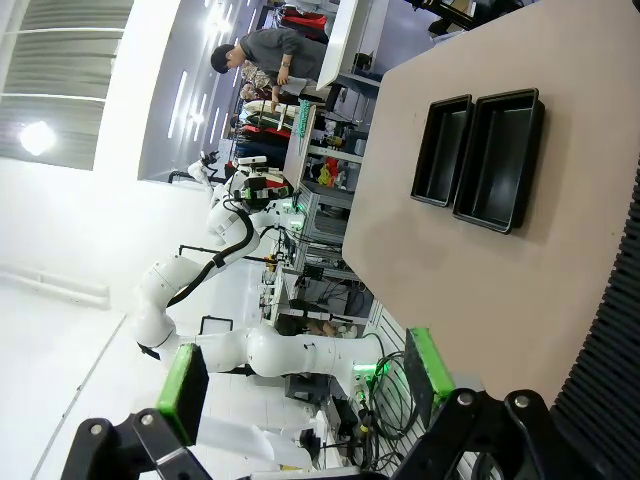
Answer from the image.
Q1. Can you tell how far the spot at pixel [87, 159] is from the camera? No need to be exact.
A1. 3.5 m

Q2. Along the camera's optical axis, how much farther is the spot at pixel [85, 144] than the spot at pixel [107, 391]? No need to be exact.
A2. 0.6 m

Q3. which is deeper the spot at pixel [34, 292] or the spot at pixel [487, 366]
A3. the spot at pixel [34, 292]

